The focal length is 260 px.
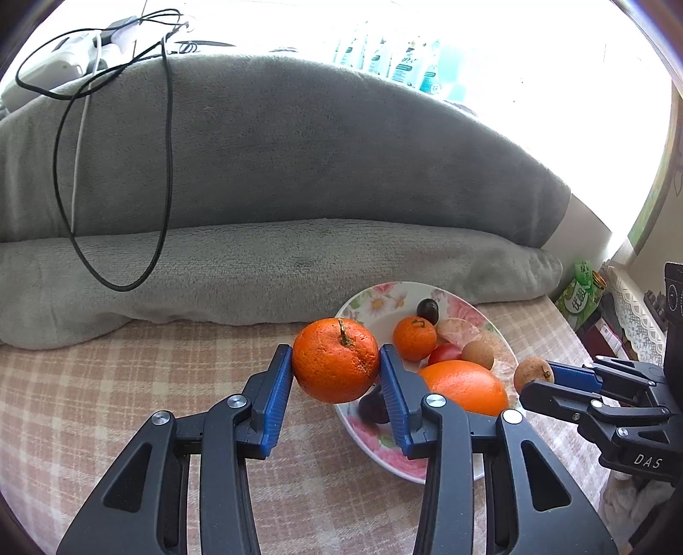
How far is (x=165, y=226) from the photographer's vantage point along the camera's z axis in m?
0.120

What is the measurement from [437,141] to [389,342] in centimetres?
17.8

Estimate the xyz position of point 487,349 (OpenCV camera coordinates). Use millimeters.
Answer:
(113, 49, 169)

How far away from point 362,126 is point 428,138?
6.1 cm

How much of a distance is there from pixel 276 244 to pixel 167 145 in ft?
0.338

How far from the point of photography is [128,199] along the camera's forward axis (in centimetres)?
14.5

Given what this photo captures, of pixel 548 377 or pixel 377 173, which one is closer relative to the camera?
pixel 548 377

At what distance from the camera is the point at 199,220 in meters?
0.180

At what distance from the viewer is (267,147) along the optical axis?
0.526 ft

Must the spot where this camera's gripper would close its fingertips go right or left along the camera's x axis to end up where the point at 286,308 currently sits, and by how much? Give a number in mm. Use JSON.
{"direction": "left", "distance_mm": 38}

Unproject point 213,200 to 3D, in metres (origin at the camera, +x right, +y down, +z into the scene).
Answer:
(-0.092, -0.062, 0.174)

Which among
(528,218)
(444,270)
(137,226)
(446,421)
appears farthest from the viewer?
(528,218)

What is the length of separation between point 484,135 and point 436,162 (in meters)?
0.066

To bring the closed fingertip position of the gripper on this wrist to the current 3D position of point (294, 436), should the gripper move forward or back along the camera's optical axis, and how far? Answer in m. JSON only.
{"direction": "forward", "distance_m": 0.021}

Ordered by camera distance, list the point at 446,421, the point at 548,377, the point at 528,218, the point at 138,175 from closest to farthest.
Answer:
the point at 446,421 < the point at 548,377 < the point at 138,175 < the point at 528,218

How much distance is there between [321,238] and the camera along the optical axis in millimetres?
198

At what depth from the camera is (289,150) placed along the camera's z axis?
16.7cm

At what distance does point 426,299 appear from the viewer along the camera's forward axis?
0.725 ft

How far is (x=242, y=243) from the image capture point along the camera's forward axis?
17.4cm

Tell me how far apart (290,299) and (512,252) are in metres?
0.288

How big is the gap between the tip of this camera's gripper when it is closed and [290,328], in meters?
0.094

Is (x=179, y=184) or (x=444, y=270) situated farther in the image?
(x=444, y=270)

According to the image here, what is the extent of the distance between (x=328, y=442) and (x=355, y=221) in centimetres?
17.2

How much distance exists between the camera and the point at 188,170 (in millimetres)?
151

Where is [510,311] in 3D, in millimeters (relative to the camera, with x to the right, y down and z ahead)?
(243, 38, 308)

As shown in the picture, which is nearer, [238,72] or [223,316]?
[238,72]

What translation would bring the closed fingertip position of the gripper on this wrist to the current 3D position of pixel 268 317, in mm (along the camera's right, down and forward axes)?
(-52, -9, 66)
